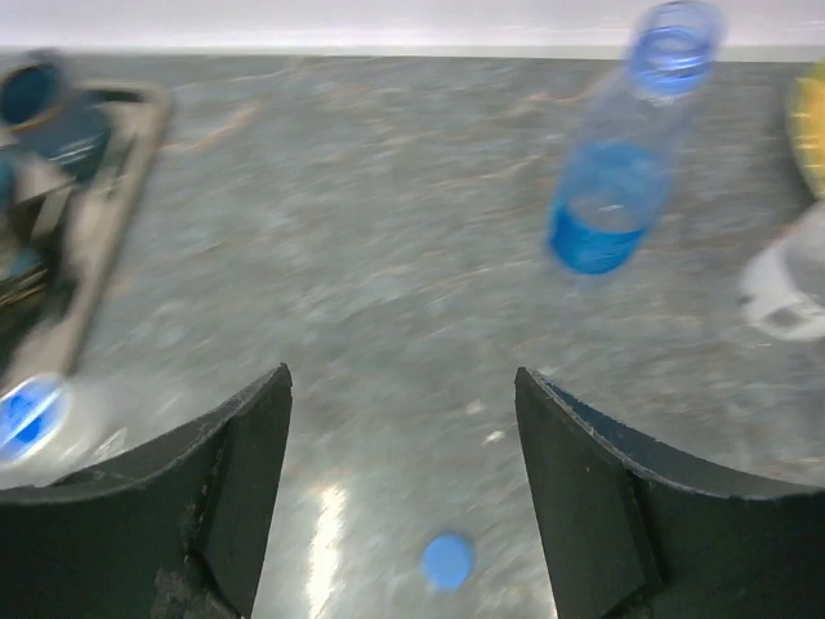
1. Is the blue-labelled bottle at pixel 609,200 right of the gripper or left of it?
Right, I think.
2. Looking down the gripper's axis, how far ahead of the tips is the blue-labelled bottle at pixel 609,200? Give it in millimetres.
145 mm forward.
